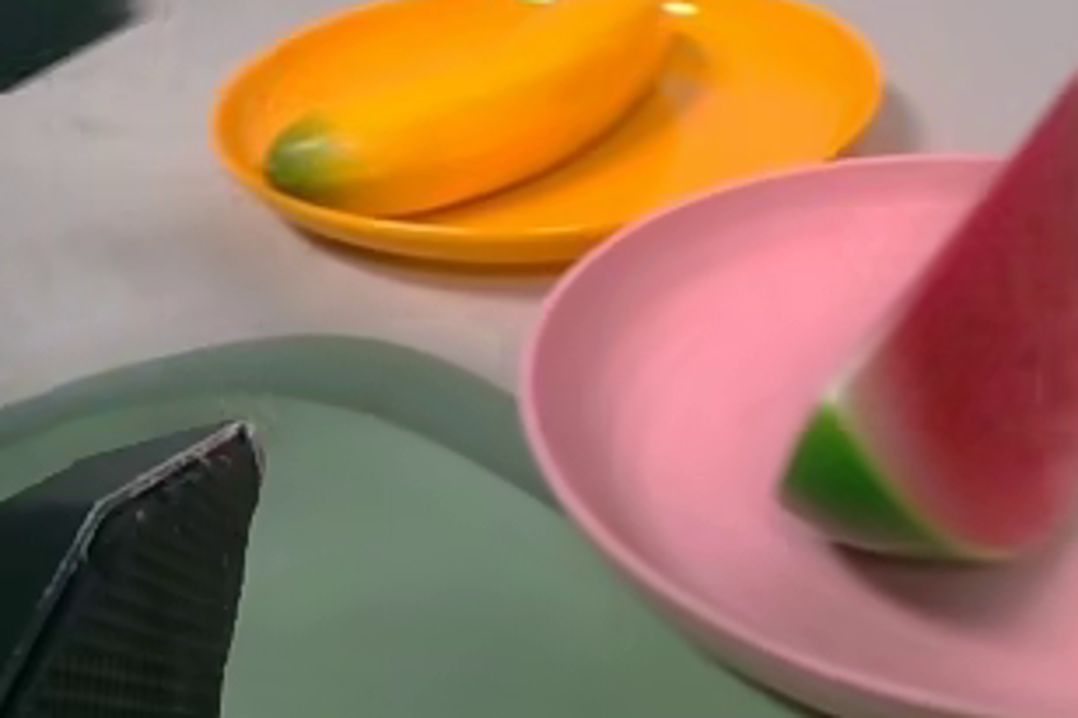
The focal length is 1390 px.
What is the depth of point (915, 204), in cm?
35.0
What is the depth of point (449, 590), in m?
0.253
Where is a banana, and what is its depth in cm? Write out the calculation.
Position in the image: (484, 120)
Edge pixels: (453, 64), (511, 184)
Size in the image = sqrt((511 - 453)^2 + (184 - 64)^2) = 133 px
Physical size ≈ 3.7 cm
Distance = focal length * physical size / size in the image = 1390 * 3.7 / 133 = 38.7 cm
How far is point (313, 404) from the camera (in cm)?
30.8
